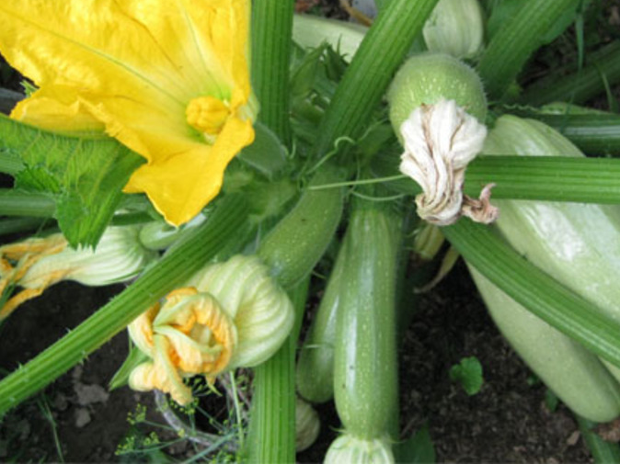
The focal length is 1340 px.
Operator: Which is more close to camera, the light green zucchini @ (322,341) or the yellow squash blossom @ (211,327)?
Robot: the yellow squash blossom
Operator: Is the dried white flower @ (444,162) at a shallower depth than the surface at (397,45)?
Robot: yes
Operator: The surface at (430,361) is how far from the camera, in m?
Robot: 1.042 metres
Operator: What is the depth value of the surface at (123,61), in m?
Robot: 0.639 metres
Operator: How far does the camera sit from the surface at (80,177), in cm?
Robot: 63.1 centimetres
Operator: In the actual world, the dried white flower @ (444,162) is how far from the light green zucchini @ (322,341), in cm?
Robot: 29.6 centimetres
